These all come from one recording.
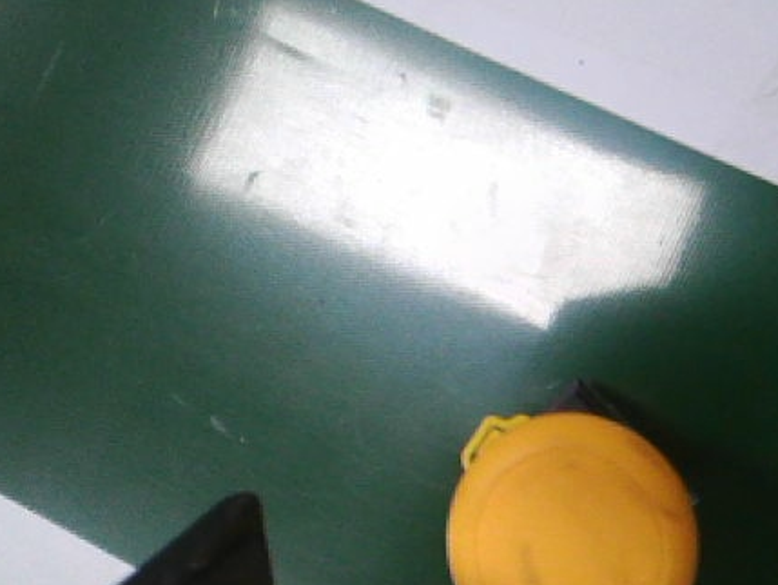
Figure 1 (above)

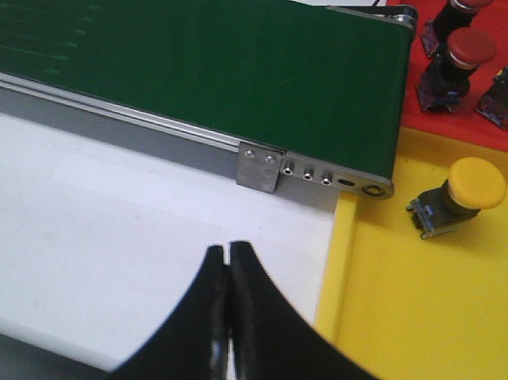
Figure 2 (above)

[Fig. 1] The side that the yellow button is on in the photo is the right.
